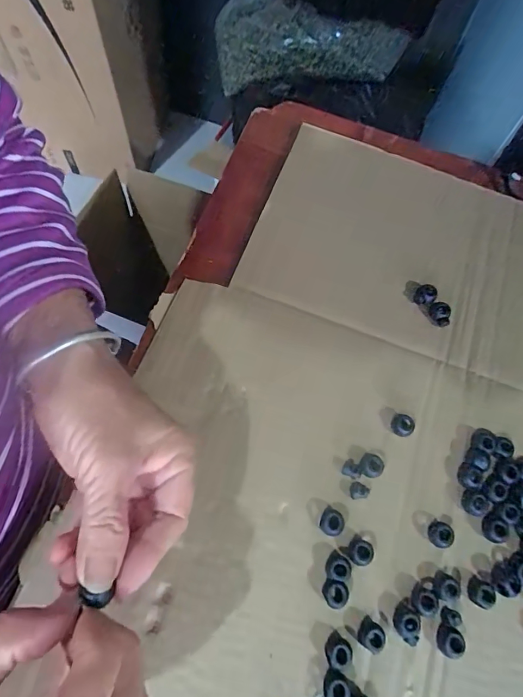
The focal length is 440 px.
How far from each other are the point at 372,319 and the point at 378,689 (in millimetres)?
240

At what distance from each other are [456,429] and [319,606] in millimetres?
152

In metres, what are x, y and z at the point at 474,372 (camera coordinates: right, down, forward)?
(0.164, 0.019, 0.335)

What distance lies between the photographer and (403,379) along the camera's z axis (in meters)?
0.326

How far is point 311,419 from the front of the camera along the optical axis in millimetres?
310

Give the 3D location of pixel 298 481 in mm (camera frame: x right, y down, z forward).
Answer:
(25, 89, 293)

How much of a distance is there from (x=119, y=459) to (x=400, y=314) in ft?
0.791

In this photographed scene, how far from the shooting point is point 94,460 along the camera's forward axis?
0.675 ft

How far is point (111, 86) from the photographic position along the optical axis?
2.612ft

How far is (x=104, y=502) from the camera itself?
204 mm

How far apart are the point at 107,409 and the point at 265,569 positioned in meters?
0.145

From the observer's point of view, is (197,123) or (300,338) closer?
(300,338)

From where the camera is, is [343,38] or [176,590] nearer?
[176,590]

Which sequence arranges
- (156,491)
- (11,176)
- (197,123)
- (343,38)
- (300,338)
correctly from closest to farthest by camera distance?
(156,491)
(11,176)
(300,338)
(343,38)
(197,123)

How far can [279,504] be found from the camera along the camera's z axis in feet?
0.939

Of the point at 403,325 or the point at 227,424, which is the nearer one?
the point at 227,424

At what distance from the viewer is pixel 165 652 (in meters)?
0.248

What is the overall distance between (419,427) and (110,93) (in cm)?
81.6

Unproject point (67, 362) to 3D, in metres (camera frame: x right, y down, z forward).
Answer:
(-0.099, 0.007, 0.223)

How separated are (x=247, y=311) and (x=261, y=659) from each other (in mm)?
228

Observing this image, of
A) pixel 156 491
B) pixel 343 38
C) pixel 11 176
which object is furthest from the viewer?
pixel 343 38

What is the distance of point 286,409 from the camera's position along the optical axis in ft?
1.025

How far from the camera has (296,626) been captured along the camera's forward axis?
0.260 m
